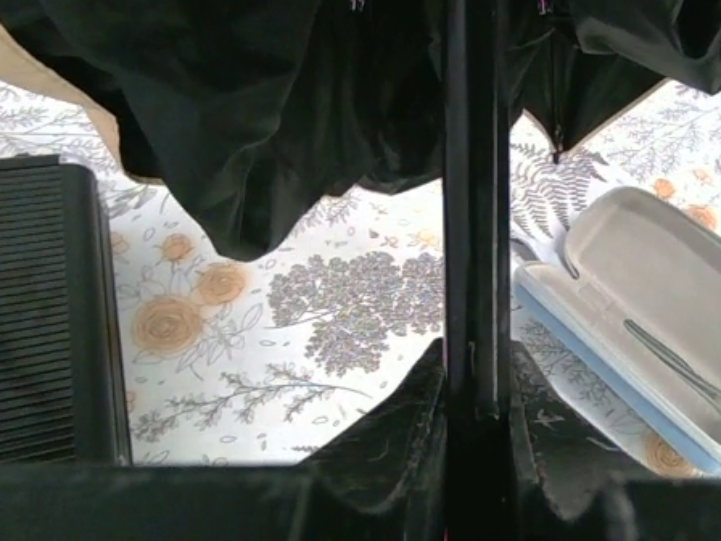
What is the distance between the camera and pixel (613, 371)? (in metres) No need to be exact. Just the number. 0.39
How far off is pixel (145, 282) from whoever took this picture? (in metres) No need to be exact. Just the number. 0.46
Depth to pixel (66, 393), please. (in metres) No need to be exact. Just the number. 0.35
